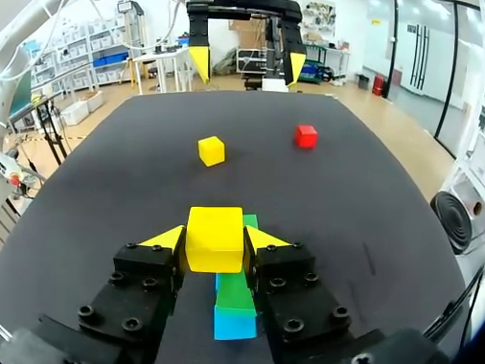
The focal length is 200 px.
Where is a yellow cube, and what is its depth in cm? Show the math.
Pixel: (212, 151)
Edge pixels: (208, 138), (216, 164)
Apparent size = sqrt((216 - 208)^2 + (164 - 138)^2) = 27 px
True size ≈ 4.1 cm
Depth = focal length * true size / apparent size = 200 * 4.1 / 27 = 30.4 cm
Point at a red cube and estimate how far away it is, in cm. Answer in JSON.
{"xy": [306, 137], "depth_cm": 33.0}
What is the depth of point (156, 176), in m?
0.29
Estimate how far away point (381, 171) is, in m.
0.27
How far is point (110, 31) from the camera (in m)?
3.21
